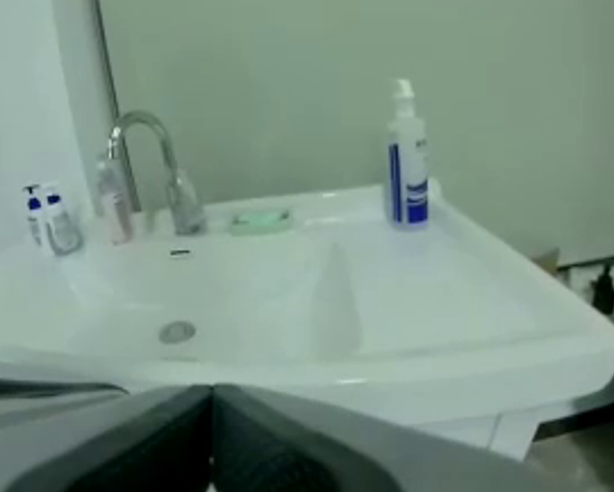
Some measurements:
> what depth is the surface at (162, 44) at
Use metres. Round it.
0.74
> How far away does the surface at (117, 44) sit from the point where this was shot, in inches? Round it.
29
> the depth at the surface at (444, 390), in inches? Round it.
10
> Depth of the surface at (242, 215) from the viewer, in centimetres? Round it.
66
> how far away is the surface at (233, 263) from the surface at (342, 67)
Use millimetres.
543
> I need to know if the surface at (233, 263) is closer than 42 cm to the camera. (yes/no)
no
